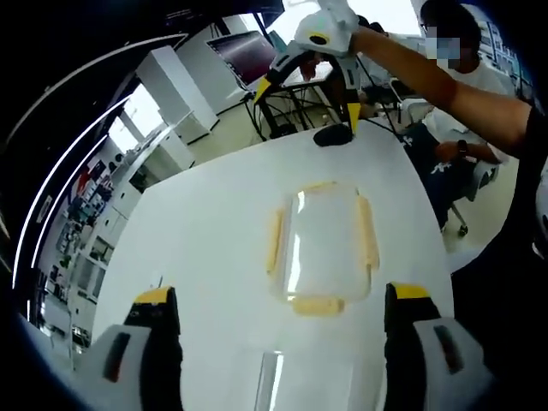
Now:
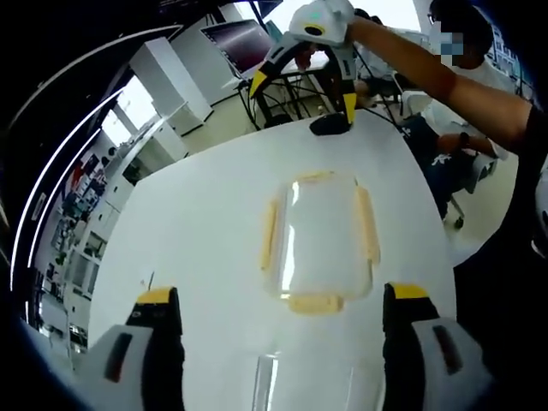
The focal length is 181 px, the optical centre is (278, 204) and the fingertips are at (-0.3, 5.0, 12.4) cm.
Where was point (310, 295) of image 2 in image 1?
[313, 298]
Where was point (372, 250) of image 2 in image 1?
[372, 256]
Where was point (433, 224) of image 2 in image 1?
[432, 234]
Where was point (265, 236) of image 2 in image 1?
[271, 243]
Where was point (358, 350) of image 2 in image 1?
[358, 351]
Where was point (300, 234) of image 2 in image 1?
[305, 241]
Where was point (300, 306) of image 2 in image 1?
[303, 307]
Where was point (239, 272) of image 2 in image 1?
[246, 276]
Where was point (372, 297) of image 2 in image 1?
[371, 300]
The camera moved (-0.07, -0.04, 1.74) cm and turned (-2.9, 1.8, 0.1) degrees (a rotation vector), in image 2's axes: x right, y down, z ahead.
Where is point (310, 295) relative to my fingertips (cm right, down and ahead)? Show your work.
In image 1: (313, 298)
Lens distortion: too large to triangulate
Estimated depth ≈ 20.5 cm
Right of the camera ≈ 4.1 cm
Down from the camera ≈ 11.5 cm
Offset = (right, down, depth) − fingertips = (4.1, 11.5, 20.5) − (-0.3, 5.0, 12.4) = (4.4, 6.5, 8.1) cm
Would closing now pinch that exact spot? no
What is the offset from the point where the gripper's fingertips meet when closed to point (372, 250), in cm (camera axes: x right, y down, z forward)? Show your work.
In image 1: (372, 256)
Lens distortion: too large to triangulate
Estimated depth ≈ 20.3 cm
Right of the camera ≈ 12.0 cm
Down from the camera ≈ 5.8 cm
Offset = (right, down, depth) − fingertips = (12.0, 5.8, 20.3) − (-0.3, 5.0, 12.4) = (12.3, 0.8, 7.9) cm
Would closing now pinch that exact spot? no
